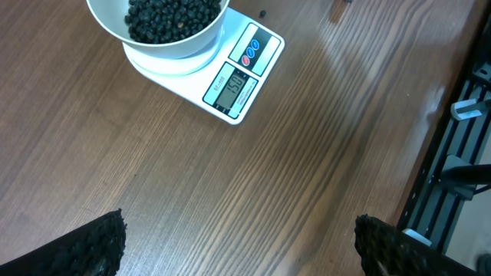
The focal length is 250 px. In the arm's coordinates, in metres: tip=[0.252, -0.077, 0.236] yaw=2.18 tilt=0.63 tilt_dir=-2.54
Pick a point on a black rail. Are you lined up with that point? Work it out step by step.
Black rail: pixel (435, 182)
Going straight down, the gripper lands at: (244, 194)
Error right in the image ~ 0.266 m
Error up in the image ~ 0.017 m
Image right, in the arm's axes = (cos(yaw), sin(yaw)) = (cos(2.18), sin(2.18)) = (-0.572, 0.820)
Image up, in the arm's axes = (-sin(yaw), cos(yaw)) = (-0.820, -0.572)
Move = error right * image right + error up * image up = 0.266 * (-0.572, 0.820) + 0.017 * (-0.820, -0.572) = (-0.166, 0.208) m
Goal = tip + move = (0.252, -0.077) + (-0.166, 0.208) = (0.086, 0.131) m
Distance to move = sqrt((-0.166)**2 + 0.208**2) = 0.266 m
Lined up (within 0.02 m)? 0.266 >= 0.02, so no
